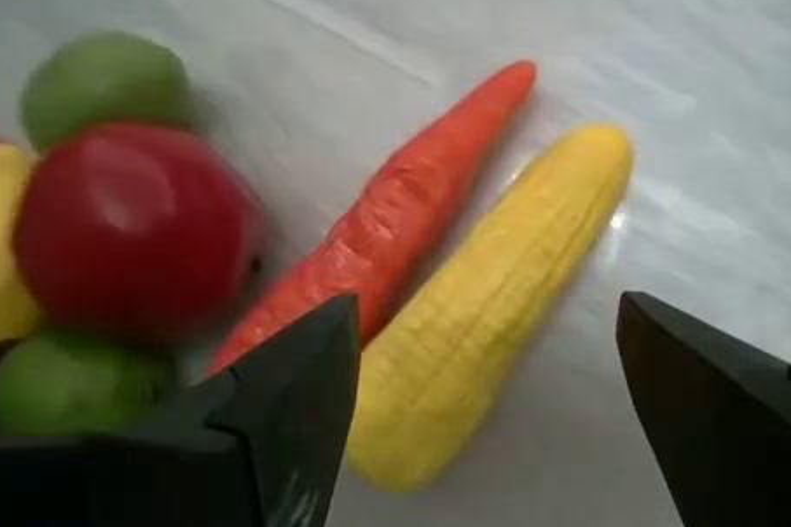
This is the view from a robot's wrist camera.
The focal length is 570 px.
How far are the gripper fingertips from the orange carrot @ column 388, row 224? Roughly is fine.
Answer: about 65 mm
